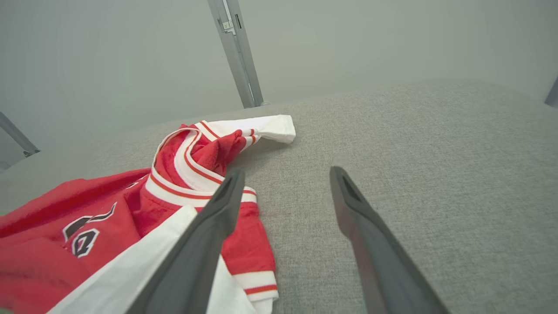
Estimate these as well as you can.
Query: I need to know: is the surface at (126, 194) nearer the camera than the surface at (460, 207) is? Yes or no?
Result: No.
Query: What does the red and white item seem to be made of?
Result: Soft fabric
Query: Depth check: which is nearer the camera, the surface at (55, 262) or the surface at (70, 114)?
Result: The surface at (55, 262).
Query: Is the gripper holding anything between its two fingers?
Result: No, the gap is empty.
Query: the surface at (229, 21) further than 35 cm from cam
Yes or no?
Result: Yes.
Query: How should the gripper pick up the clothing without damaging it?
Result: Pinch a raised fold gently and lift slowly so the fabric doesn't snag or stretch.
Query: How far does the camera sit from the jersey seen at (187, 175) (centimetres)? No need to be exact.
Result: Around 21 cm.
